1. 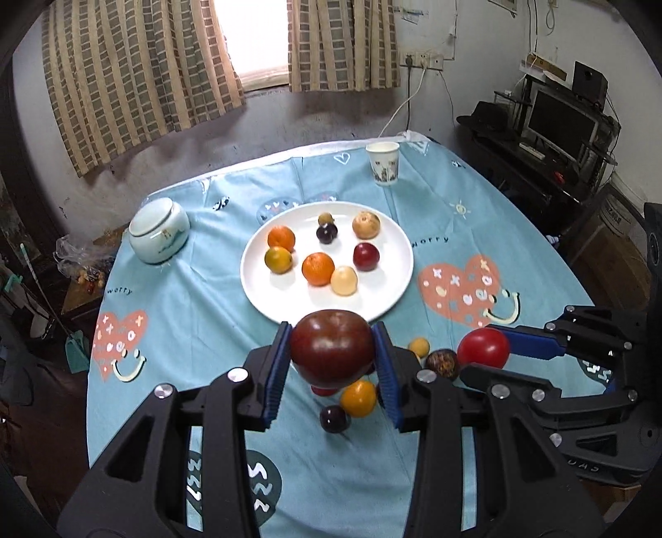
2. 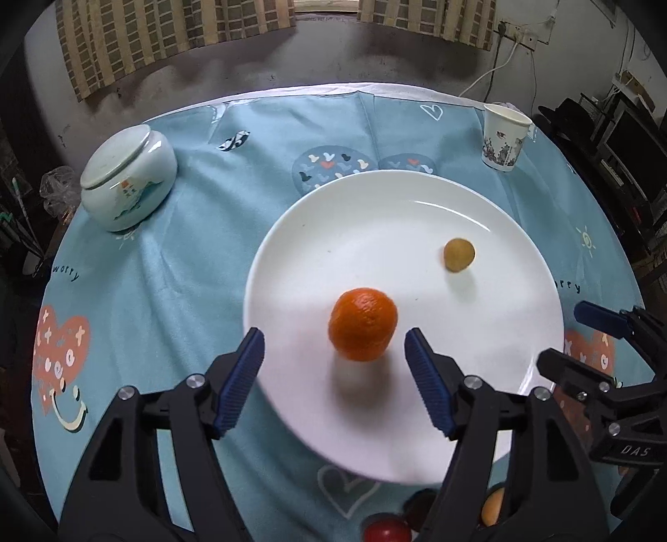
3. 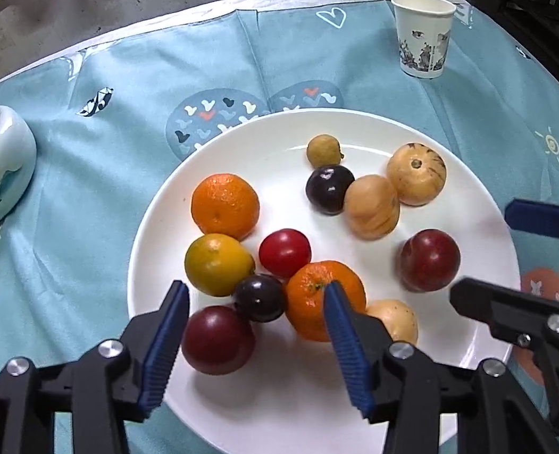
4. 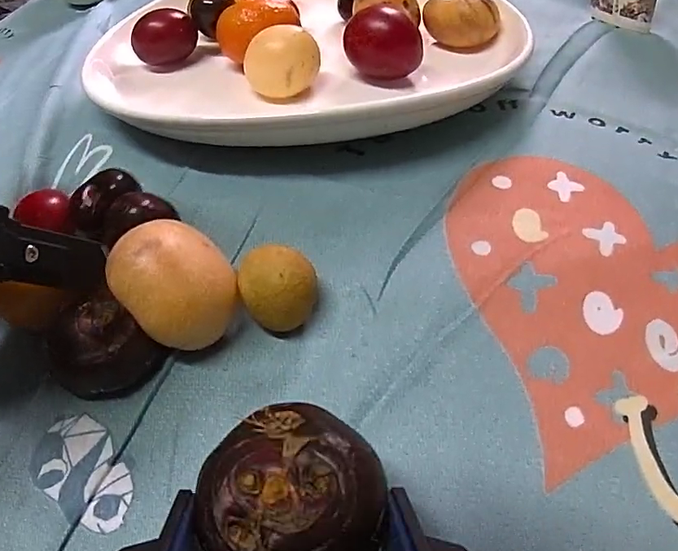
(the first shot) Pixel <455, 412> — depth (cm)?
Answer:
5.7
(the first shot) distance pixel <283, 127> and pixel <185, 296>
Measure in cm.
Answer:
91.5
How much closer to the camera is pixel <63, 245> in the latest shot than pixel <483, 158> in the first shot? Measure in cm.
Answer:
91.6
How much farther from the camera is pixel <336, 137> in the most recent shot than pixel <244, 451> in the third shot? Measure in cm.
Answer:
6.1
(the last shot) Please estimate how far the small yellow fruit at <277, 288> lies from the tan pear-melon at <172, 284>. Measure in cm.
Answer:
3.2
